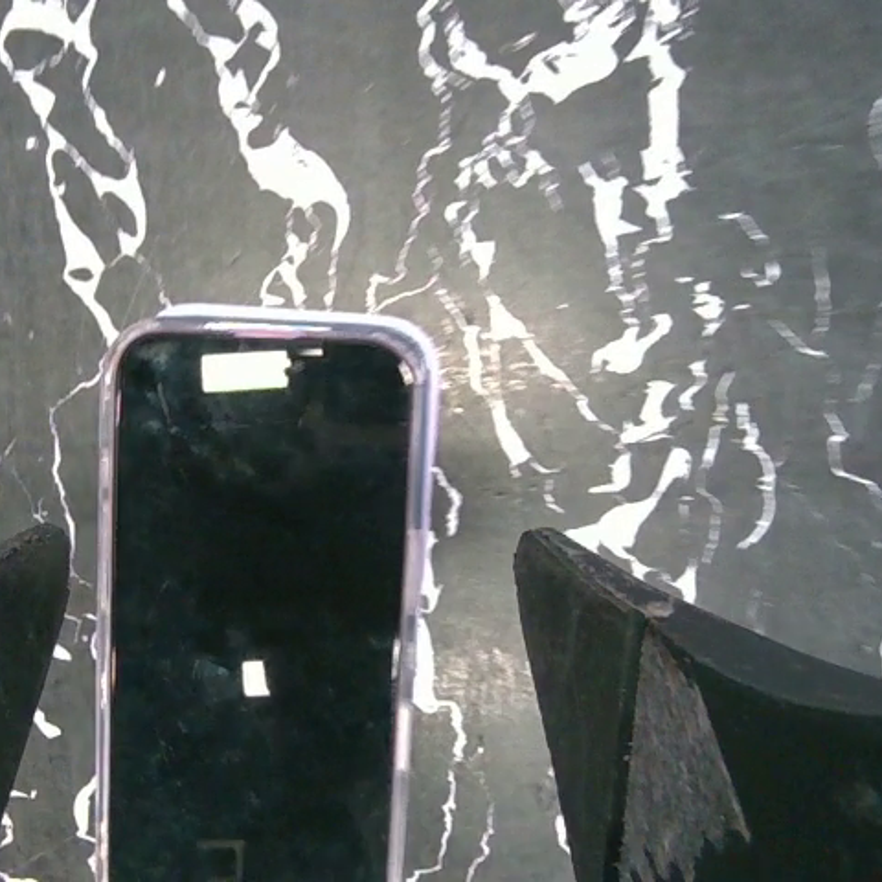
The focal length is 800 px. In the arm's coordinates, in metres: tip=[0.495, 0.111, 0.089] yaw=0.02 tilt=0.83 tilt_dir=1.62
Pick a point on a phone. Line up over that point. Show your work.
Phone: pixel (258, 607)
Spot straight below the gripper: (300, 517)
Gap right in the picture ≈ -0.010 m
Gap up in the picture ≈ -0.022 m
Picture right, in the arm's axes = (cos(yaw), sin(yaw)) = (cos(0.02), sin(0.02)) = (1.000, 0.020)
Picture up, in the arm's axes = (-sin(yaw), cos(yaw)) = (-0.020, 1.000)
Move = gap right * picture right + gap up * picture up = -0.010 * (1.000, 0.020) + (-0.022) * (-0.020, 1.000) = (-0.010, -0.022) m
Goal = tip + move = (0.495, 0.111) + (-0.010, -0.022) = (0.485, 0.089) m
Length of the move = sqrt((-0.010)^2 + (-0.022)^2) = 0.024 m
Already lined up (within 0.02 m)? 0.024 >= 0.02, so no
